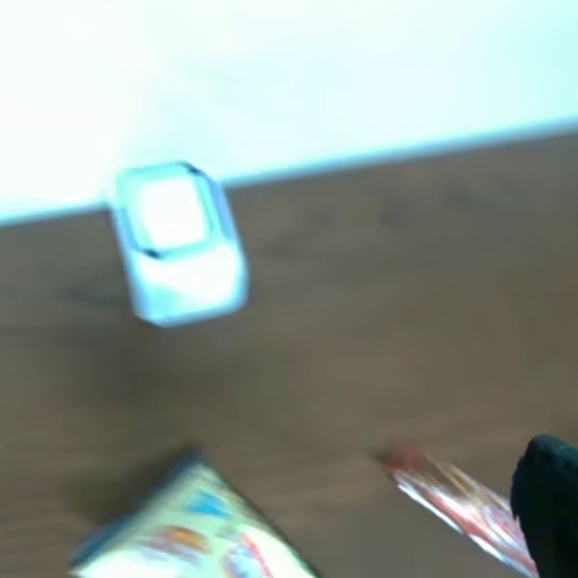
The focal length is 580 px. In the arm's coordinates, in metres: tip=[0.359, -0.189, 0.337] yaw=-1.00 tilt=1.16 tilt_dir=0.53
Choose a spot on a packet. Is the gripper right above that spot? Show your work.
Packet: at (197, 537)
Going straight down, the gripper lands: below the image
Error right in the image ≈ 0.007 m
Error up in the image ≈ 0.059 m
Image right, in the arm's axes = (cos(yaw), sin(yaw)) = (cos(-1.00), sin(-1.00)) = (0.540, -0.841)
Image up, in the arm's axes = (-sin(yaw), cos(yaw)) = (0.841, 0.540)
Move = error right × image right + error up × image up = 0.007 × (0.540, -0.841) + 0.059 × (0.841, 0.540) = (0.053, 0.026) m
New position = tip + move = (0.359, -0.189) + (0.053, 0.026) = (0.412, -0.163) m
Length of the move = √(0.053² + 0.026²) = 0.059 m
Lined up (within 0.02 m)? 0.059 ≥ 0.02, so no
